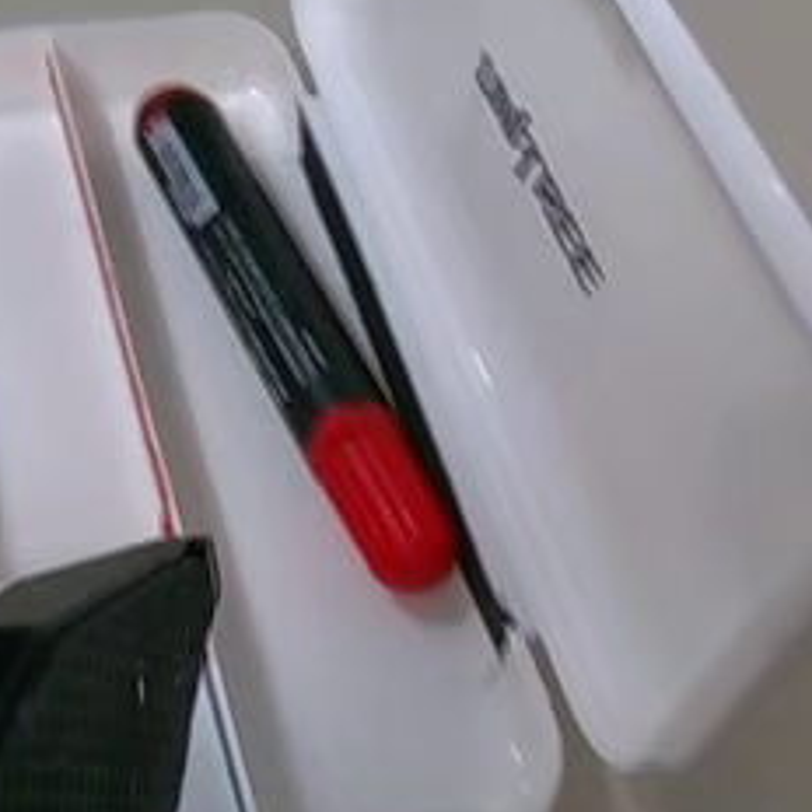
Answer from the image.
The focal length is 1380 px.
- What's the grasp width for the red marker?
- Roughly 0.017 meters
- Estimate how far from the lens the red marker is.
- Roughly 0.245 meters
